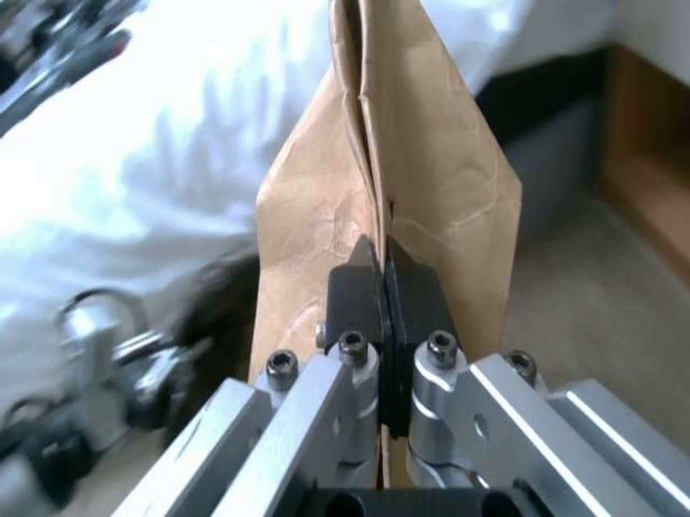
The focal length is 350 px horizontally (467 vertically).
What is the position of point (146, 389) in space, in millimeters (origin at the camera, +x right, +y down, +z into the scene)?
(-218, 109, 384)

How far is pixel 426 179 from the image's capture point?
160mm

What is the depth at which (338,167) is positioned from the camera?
0.510 ft

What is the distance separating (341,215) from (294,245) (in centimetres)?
2.5

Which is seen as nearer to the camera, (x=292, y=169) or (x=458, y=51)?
(x=292, y=169)

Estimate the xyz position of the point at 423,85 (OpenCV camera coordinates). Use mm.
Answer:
(35, -58, 154)

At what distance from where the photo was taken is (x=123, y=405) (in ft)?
1.244

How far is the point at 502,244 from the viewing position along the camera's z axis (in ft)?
0.527

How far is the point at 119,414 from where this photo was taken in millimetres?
378

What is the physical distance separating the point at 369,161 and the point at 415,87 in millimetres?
36

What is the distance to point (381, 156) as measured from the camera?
0.142 meters

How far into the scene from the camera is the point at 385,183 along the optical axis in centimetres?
14.6

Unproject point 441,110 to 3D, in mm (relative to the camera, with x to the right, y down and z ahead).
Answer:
(44, -50, 157)

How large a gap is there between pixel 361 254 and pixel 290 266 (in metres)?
0.041

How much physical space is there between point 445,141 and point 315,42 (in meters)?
0.360

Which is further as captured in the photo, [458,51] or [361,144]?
[458,51]

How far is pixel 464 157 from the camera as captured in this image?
160 millimetres

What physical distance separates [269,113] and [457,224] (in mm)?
385

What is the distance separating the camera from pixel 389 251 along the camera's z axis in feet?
0.452

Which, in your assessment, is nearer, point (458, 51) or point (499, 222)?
point (499, 222)

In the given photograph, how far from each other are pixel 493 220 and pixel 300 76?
379 millimetres
